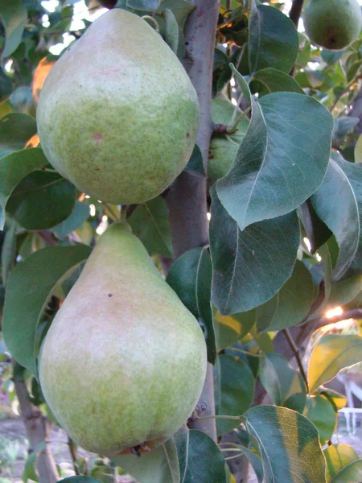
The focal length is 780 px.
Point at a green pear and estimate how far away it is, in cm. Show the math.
Location: (122, 352)
Edges: (121, 452), (122, 223)
Size in pixels = √((122 − 121)² + (452 − 223)²) = 229 px
Actual size ≈ 10.0 cm
Depth = focal length × actual size / size in pixels = 780 × 10.0 / 229 = 34.1 cm
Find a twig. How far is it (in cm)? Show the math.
Location: (296, 356)
Edges: (285, 328), (308, 391)
Size in pixels = √((308 − 285)² + (391 − 328)²) = 67 px
Actual size ≈ 5.2 cm
Depth = focal length × actual size / size in pixels = 780 × 5.2 / 67 = 60.5 cm
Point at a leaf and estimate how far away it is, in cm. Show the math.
Location: (277, 158)
Edges: (239, 226), (311, 99)
Size in pixels = √((311 − 239)² + (226 − 99)²) = 146 px
Actual size ≈ 6.7 cm
Depth = focal length × actual size / size in pixels = 780 × 6.7 / 146 = 35.8 cm
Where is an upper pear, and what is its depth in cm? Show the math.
Location: (118, 112)
Edges: (115, 9), (121, 204)
Size in pixels = √((121 − 115)² + (204 − 9)²) = 195 px
Actual size ≈ 9.0 cm
Depth = focal length × actual size / size in pixels = 780 × 9.0 / 195 = 36.0 cm
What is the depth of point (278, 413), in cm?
42.0
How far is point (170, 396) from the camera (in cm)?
34.0
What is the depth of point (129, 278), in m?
0.38
